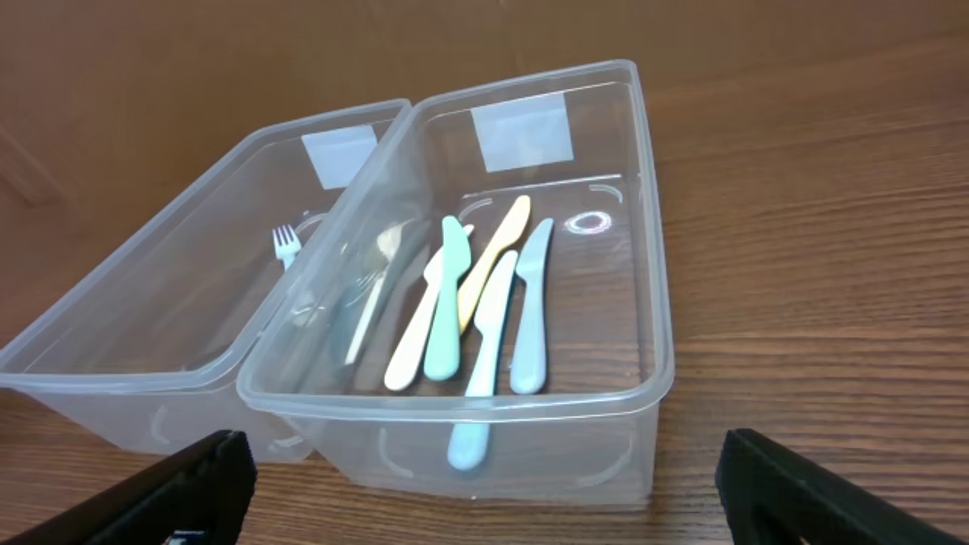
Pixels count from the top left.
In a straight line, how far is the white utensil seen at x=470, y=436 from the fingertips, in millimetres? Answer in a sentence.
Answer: The gap between the jaw tips and the white utensil seen at x=470, y=436 is about 102 mm.
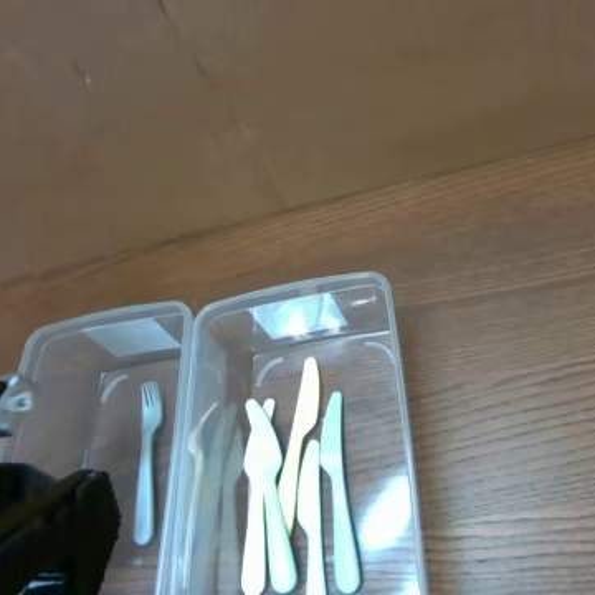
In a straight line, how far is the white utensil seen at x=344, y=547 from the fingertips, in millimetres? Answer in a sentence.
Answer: The gap between the jaw tips and the white utensil seen at x=344, y=547 is about 399 mm.
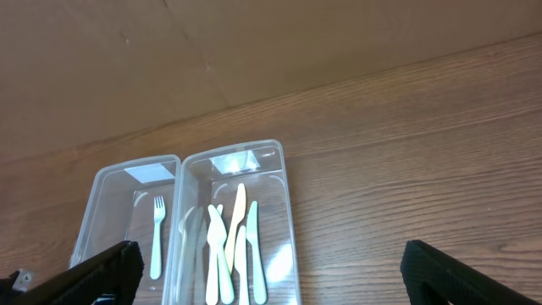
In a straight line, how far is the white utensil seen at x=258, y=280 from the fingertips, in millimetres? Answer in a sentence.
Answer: The gap between the jaw tips and the white utensil seen at x=258, y=280 is about 399 mm.
